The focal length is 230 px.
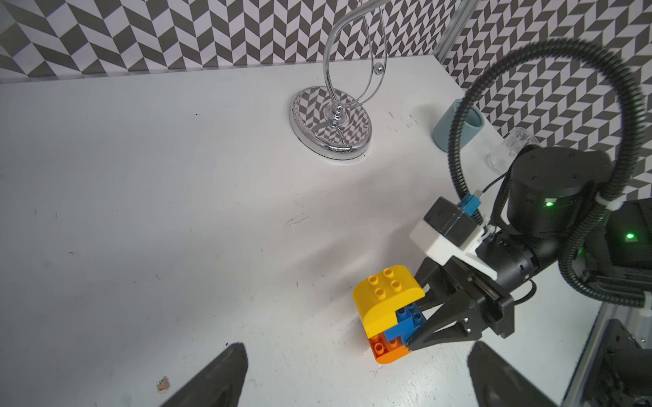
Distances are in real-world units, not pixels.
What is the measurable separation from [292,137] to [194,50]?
20.0 cm

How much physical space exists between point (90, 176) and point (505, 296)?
0.45 meters

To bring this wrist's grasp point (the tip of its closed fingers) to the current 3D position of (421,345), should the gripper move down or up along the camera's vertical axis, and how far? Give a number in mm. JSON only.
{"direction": "down", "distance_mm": 71}

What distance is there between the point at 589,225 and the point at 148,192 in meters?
0.45

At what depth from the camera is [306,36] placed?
1.484 ft

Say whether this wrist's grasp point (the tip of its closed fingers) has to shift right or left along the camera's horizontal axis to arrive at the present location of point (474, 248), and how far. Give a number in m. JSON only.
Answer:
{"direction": "right", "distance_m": 0.121}

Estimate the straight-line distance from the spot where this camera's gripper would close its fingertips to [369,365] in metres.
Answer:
0.21

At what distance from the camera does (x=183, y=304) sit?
0.24 m

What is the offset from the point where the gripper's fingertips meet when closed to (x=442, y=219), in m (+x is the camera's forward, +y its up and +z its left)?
(0.113, 0.048, -0.091)

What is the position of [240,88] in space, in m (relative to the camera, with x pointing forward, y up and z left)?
(0.391, 0.205, 0.175)

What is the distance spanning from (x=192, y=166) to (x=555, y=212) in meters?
0.41

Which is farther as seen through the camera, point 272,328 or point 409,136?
point 409,136

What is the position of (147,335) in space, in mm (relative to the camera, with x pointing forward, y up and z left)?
(219, -107, 188)

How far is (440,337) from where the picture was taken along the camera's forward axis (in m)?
0.23

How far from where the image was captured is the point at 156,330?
223mm

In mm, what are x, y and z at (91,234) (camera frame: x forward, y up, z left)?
(238, -17, 262)

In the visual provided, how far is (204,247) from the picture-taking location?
267 mm

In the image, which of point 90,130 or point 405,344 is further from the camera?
point 90,130

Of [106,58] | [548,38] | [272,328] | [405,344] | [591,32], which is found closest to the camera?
[405,344]

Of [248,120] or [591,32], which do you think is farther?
[591,32]

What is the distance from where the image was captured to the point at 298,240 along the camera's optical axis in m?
0.30

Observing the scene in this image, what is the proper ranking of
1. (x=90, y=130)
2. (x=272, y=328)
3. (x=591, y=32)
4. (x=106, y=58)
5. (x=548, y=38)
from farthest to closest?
(x=548, y=38) > (x=591, y=32) > (x=106, y=58) > (x=90, y=130) > (x=272, y=328)

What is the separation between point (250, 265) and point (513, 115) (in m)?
0.73

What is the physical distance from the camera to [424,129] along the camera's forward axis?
493 millimetres

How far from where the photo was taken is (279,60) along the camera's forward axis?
45.7cm

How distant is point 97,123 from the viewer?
0.29 m

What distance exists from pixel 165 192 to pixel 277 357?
0.744 feet
